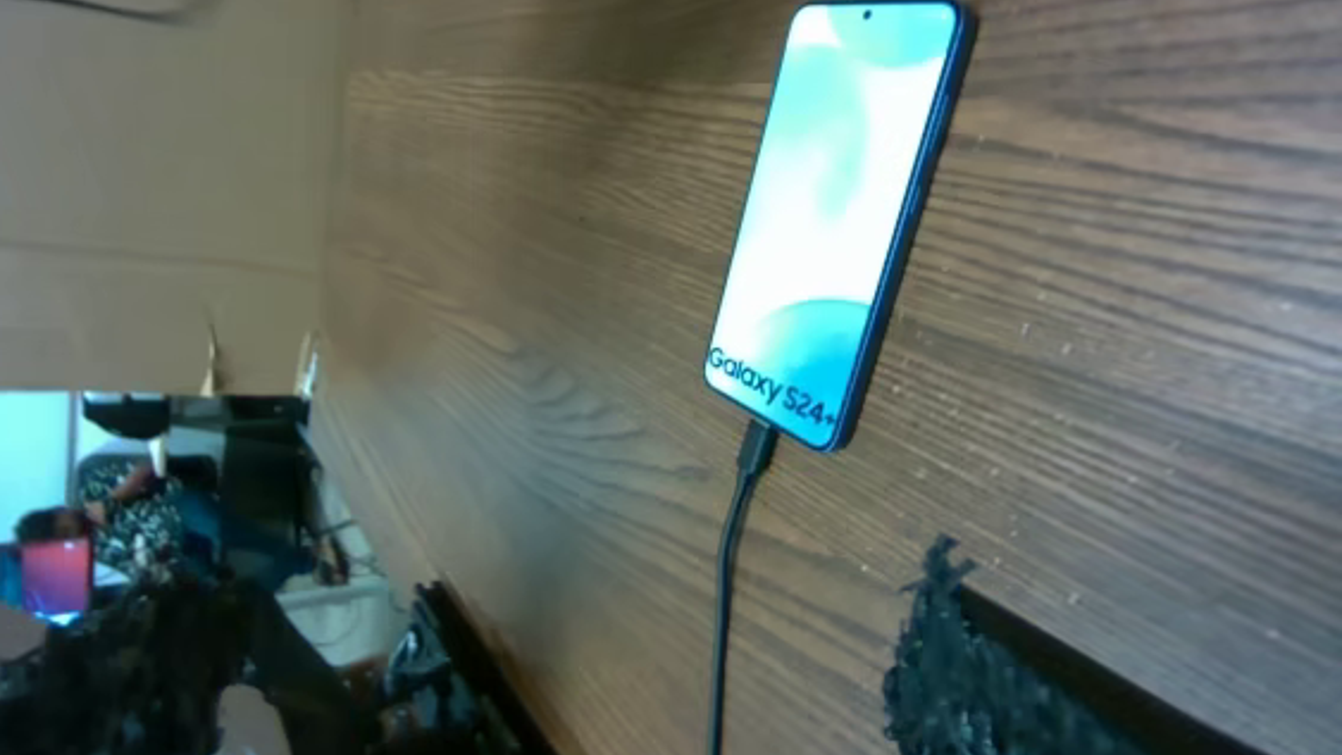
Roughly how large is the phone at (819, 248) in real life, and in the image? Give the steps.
Physical size ≈ 15.5 cm
Edge pixels: (770, 422), (890, 1)
Size in the image = sqrt((890 - 770)^2 + (422 - 1)^2) = 438 px
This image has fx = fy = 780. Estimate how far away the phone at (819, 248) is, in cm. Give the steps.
Depth = focal length * physical size / size in the image = 780 * 15.5 / 438 = 27.6 cm
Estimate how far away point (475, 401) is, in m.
0.535
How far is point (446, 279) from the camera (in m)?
0.583
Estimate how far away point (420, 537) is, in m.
0.609
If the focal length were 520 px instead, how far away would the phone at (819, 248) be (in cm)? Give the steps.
Depth = focal length * physical size / size in the image = 520 * 15.5 / 438 = 18.4 cm
